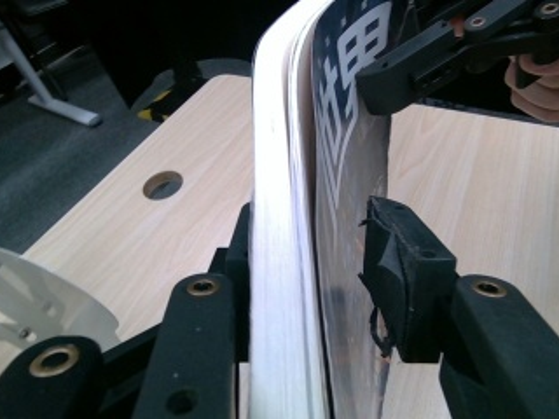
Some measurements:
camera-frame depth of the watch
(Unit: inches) Not visible
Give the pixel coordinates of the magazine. <287, 217>
